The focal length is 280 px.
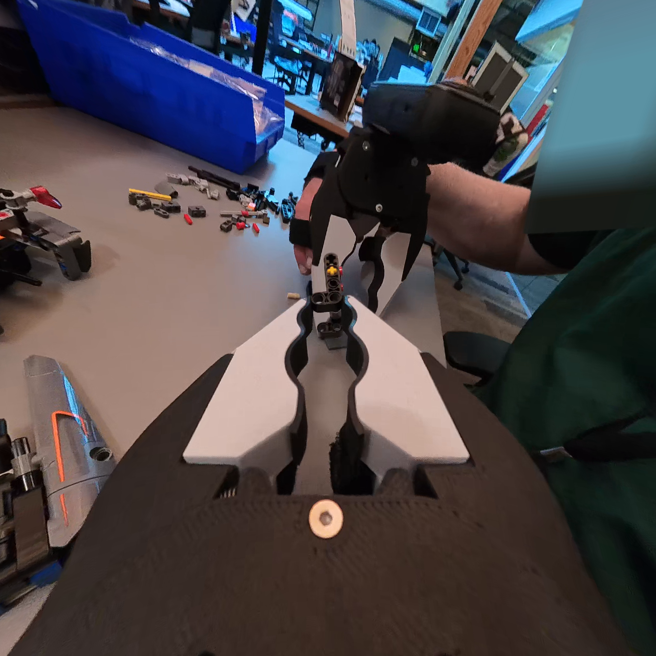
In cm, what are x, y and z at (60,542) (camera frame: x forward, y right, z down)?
(10.1, -9.8, 7.9)

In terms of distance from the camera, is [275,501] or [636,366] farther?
[636,366]

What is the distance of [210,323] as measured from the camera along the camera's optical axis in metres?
0.220

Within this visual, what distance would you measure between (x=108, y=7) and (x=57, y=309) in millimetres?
570

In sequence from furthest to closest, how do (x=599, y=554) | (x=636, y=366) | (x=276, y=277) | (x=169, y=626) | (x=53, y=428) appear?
(x=276, y=277) > (x=636, y=366) > (x=599, y=554) > (x=53, y=428) > (x=169, y=626)

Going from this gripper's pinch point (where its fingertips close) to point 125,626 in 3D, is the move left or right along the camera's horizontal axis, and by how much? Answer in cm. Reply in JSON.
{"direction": "left", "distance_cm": 2.8}

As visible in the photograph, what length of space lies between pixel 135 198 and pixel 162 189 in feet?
0.142

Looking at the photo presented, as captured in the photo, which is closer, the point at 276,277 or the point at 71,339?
the point at 71,339

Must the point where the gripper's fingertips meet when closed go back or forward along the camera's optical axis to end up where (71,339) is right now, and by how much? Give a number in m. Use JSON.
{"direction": "forward", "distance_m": 0.023}

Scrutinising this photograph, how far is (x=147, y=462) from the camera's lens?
0.062m

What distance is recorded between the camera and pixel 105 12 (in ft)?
1.384

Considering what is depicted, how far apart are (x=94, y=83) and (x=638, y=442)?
65.7 cm

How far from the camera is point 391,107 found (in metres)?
0.157

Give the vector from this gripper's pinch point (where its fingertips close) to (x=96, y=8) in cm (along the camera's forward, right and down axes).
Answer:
(25.4, -34.1, -45.5)

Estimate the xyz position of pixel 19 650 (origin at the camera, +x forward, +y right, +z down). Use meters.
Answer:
(0.039, -0.044, 0.046)

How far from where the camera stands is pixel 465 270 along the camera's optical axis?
96.44 inches

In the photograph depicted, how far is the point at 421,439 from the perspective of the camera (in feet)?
0.219

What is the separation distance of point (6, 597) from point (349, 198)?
25.3cm

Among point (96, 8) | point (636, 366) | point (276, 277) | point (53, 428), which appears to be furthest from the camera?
point (96, 8)

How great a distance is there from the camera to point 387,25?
15.997ft

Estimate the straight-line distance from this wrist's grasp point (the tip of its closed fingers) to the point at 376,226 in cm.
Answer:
11.1

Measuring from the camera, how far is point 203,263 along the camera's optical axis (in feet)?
0.866

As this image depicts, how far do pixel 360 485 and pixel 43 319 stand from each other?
22.7 centimetres

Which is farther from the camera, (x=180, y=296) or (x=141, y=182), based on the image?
(x=141, y=182)

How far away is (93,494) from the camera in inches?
4.57

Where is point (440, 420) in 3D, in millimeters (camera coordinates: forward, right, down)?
(71, 29, 24)

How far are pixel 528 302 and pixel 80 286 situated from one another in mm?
3158
